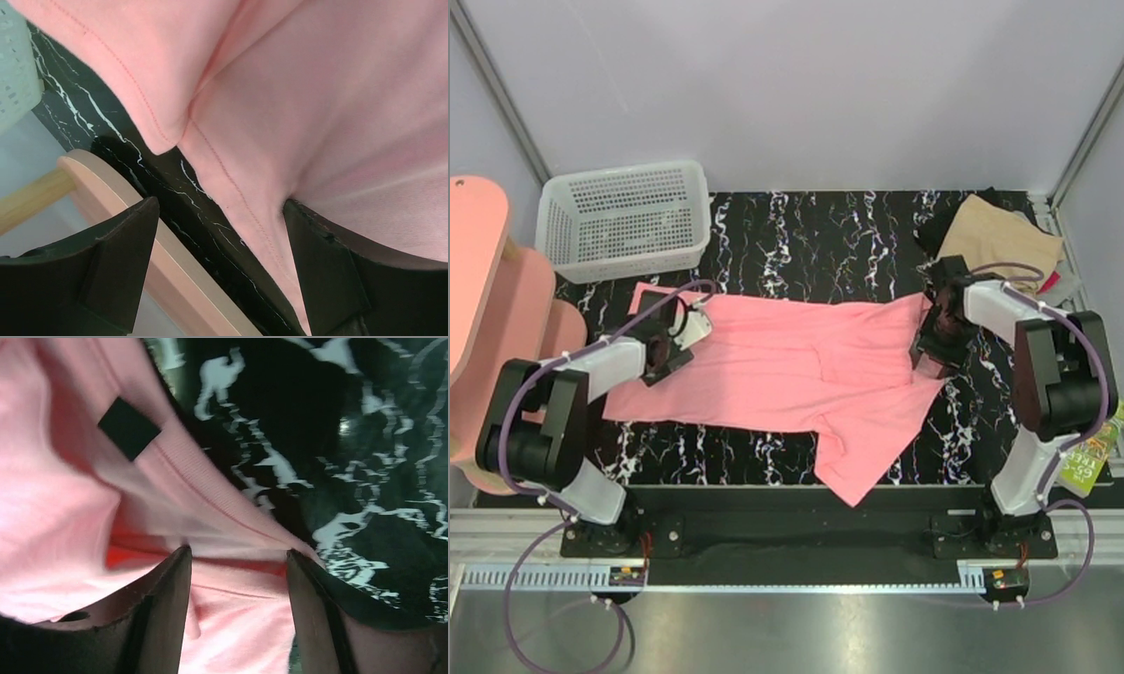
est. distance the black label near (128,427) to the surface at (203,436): 2.5 centimetres
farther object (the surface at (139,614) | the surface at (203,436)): the surface at (203,436)
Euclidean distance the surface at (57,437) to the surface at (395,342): 11.1 centimetres
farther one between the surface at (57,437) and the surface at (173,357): the surface at (57,437)
